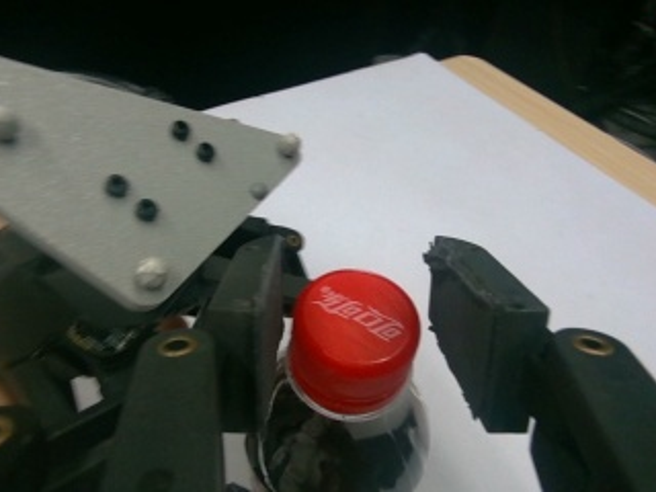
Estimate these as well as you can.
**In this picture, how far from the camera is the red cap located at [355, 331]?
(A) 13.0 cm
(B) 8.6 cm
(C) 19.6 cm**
B

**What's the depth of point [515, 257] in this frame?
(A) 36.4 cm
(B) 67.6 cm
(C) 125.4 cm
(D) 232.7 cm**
A

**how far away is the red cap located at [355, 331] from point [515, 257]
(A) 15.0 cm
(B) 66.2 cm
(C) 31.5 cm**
C

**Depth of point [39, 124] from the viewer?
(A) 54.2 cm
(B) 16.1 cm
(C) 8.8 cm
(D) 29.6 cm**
C

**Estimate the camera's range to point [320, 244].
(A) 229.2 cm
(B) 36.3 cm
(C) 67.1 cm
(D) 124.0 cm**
B

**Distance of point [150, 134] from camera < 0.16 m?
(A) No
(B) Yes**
B

